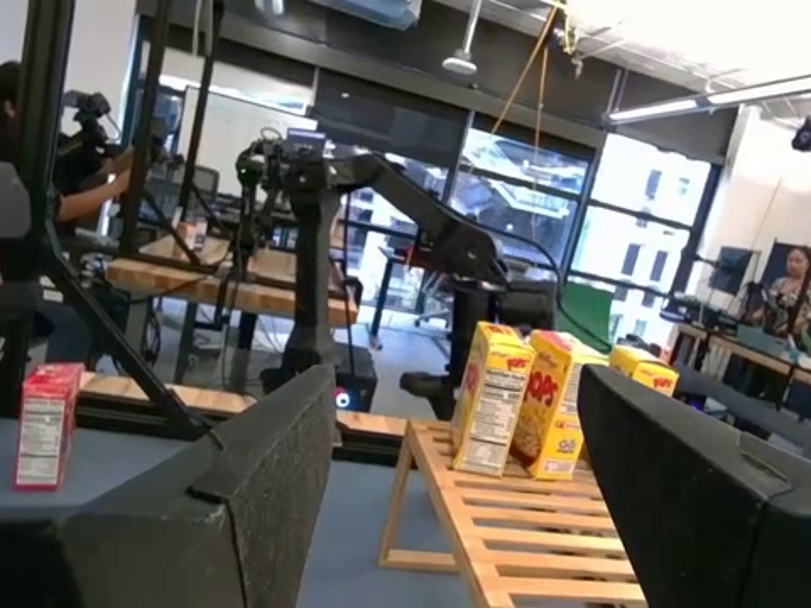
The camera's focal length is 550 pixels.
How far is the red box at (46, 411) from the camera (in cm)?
56.7
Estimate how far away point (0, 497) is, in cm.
55.1
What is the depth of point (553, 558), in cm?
39.2
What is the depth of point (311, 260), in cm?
75.3
